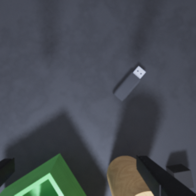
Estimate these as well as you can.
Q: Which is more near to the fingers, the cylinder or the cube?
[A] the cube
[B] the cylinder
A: B
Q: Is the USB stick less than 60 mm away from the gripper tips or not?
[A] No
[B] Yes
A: A
